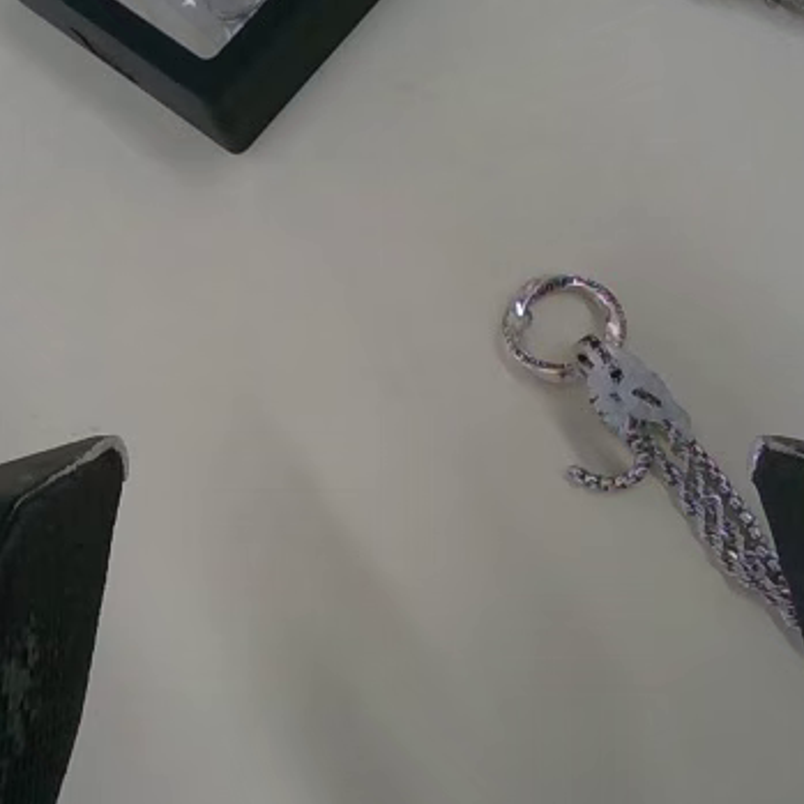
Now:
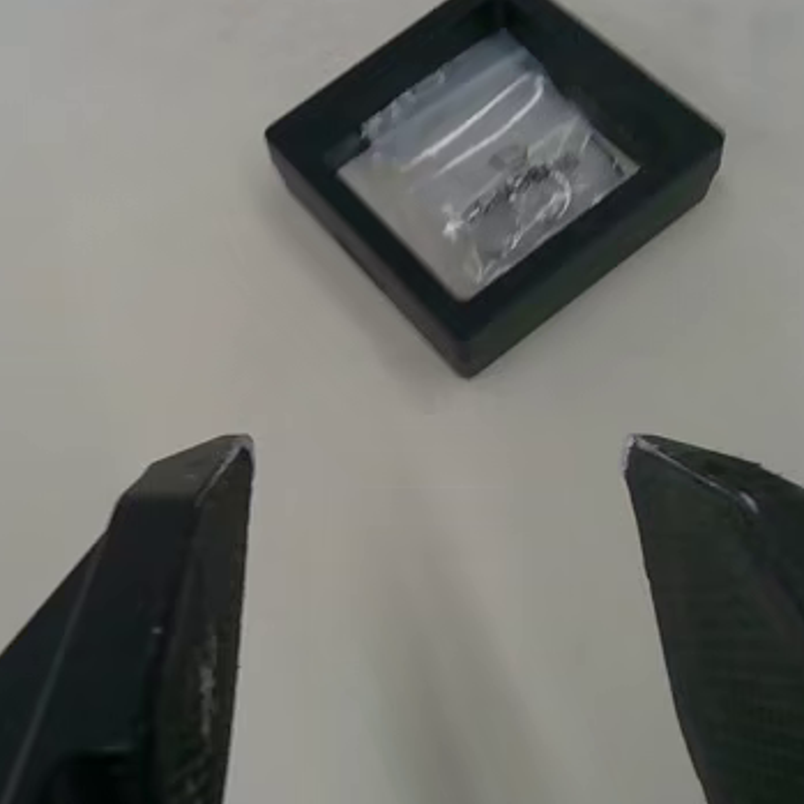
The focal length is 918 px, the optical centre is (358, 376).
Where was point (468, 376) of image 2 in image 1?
[239, 151]
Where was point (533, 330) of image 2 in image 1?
[296, 88]
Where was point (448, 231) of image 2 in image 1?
[188, 3]
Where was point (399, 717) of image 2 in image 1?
[229, 493]
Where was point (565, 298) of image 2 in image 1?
[321, 47]
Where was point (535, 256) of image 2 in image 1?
[275, 1]
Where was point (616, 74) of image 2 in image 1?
out of view
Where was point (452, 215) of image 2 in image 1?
out of view
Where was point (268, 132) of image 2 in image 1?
out of view
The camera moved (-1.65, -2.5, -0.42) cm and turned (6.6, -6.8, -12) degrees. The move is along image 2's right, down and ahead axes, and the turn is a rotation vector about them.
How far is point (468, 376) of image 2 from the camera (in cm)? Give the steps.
Same point in image 1: (239, 151)
Lens distortion: small
Corrected for the turn = (239, 151) rotated by (-6.6, 6.8, 12) degrees = (386, 253)
Disparity in y = 253 - 376 = -123 px
Pixels from centre = 253 - 376 = -123 px
Depth = (focal length · move down - pixels from centre · move ahead) / disparity = (918 · (-2.5) - (-123) · (-0.42)) / (-123) = (-2295 - 51.66) / (-123) = -2346.66 / (-123) = 19.1 cm
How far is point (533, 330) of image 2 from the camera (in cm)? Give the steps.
Same point in image 1: (296, 88)
Lens distortion: small
Corrected for the turn = (296, 88) rotated by (-6.6, 6.8, 12) degrees = (453, 204)
Disparity in y = 204 - 330 = -126 px
Pixels from centre = 204 - 376 = -172 px
Depth = (focal length · move down - pixels from centre · move ahead) / disparity = (918 · (-2.5) - (-172) · (-0.42)) / (-126) = (-2295 - 72.24) / (-126) = -2367.24 / (-126) = 18.8 cm
